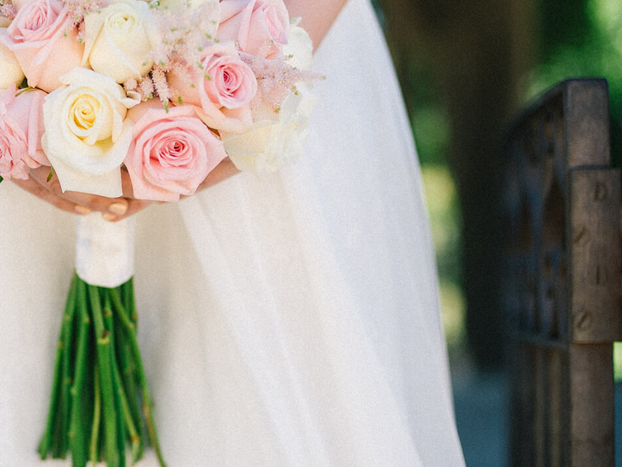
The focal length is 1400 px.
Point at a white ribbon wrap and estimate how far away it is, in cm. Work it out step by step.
Location: (104, 250)
Endpoints: (98, 213), (108, 287)
Apparent size = √((108 - 98)² + (287 - 213)²) = 75 px
Physical size ≈ 5.2 cm
Depth = focal length · physical size / apparent size = 1400 · 5.2 / 75 = 97.1 cm
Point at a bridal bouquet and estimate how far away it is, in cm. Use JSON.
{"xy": [115, 110], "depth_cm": 84.8}
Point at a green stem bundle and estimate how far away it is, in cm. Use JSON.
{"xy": [99, 386], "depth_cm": 99.0}
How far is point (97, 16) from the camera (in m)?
0.858
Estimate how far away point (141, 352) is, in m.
1.029
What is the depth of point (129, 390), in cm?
99.6
